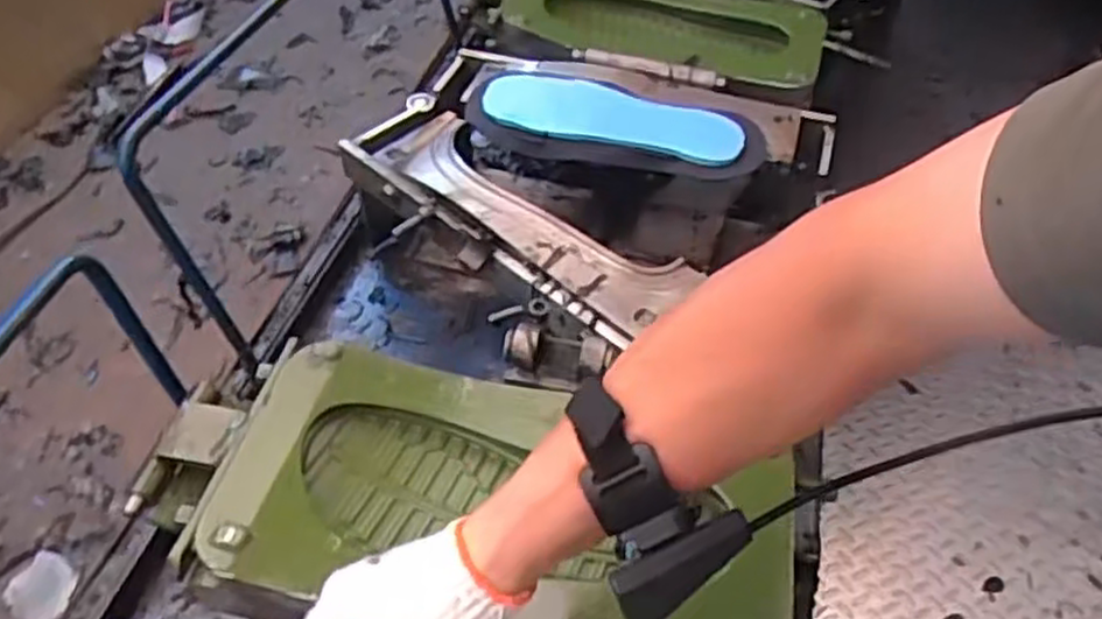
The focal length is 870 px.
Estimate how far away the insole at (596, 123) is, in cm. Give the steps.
Edges: (481, 93), (745, 141)
True size ≈ 25.2 cm
Size in pixels = √((745 − 481)² + (141 − 93)²) = 268 px
Distance from the camera = focal length × true size / size in pixels = 870 × 25.2 / 268 = 81.8 cm
